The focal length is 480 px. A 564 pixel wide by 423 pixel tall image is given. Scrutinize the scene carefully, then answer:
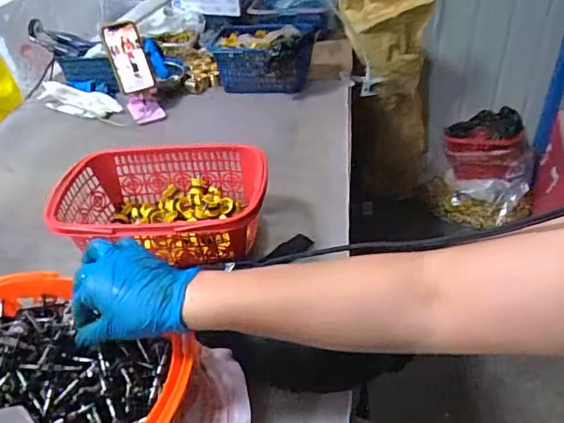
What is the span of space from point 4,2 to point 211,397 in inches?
48.24

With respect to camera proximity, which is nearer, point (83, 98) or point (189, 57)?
point (83, 98)

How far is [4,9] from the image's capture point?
4.081ft

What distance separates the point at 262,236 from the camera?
71.3cm

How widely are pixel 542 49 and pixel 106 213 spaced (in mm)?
1440

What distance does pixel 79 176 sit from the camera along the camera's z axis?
2.280 feet

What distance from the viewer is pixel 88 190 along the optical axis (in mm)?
707

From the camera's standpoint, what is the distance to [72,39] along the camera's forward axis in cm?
113.5

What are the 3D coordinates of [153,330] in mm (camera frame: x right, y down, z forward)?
(-108, 100, 402)

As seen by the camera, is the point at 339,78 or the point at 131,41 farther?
the point at 339,78

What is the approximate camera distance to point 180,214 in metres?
0.681

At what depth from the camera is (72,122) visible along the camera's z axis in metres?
1.040

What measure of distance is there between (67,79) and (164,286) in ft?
3.004

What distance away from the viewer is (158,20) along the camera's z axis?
1.302 meters

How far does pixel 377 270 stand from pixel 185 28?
113.6 cm

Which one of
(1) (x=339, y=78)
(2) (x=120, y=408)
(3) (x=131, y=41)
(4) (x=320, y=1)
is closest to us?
(2) (x=120, y=408)

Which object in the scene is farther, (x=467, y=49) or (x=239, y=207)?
(x=467, y=49)

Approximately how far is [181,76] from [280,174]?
466mm

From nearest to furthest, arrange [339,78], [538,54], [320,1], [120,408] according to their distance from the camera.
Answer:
[120,408] → [339,78] → [320,1] → [538,54]

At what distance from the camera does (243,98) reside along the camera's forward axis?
110.4cm

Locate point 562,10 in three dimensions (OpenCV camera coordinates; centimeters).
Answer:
(85.3, -61.1, 145.6)

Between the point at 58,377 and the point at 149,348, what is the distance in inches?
3.20

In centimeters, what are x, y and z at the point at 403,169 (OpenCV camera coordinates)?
(40.7, -14.0, 160.2)
